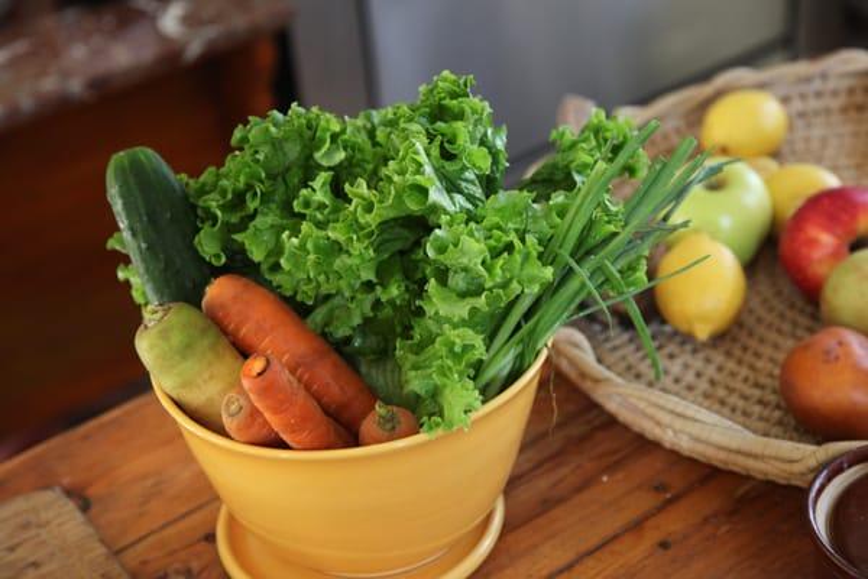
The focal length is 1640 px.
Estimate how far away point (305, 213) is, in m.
0.93
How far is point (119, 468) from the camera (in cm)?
110.0
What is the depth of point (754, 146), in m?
1.35
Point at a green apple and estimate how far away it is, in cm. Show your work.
Location: (729, 209)
Edges: (682, 203), (771, 216)
Apparent size = sqrt((771 - 682)**2 + (216 - 203)**2) = 90 px
Real size ~ 6.9 cm
Depth = focal length * real size / apparent size = 1640 * 6.9 / 90 = 125.7 cm
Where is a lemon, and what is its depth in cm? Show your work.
Location: (700, 287)
Edges: (699, 232), (700, 340)
Apparent size = sqrt((700 - 699)**2 + (340 - 232)**2) = 108 px
Real size ~ 7.7 cm
Depth = focal length * real size / apparent size = 1640 * 7.7 / 108 = 116.9 cm
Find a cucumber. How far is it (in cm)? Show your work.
Location: (156, 226)
Edges: (126, 149), (188, 303)
Apparent size = sqrt((188 - 126)**2 + (303 - 149)**2) = 166 px
Real size ~ 9.8 cm
Depth = focal length * real size / apparent size = 1640 * 9.8 / 166 = 96.8 cm
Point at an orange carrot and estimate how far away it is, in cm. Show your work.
Location: (288, 345)
Edges: (211, 282), (368, 413)
Apparent size = sqrt((368 - 211)**2 + (413 - 282)**2) = 204 px
Real size ~ 11.7 cm
Depth = focal length * real size / apparent size = 1640 * 11.7 / 204 = 94.1 cm
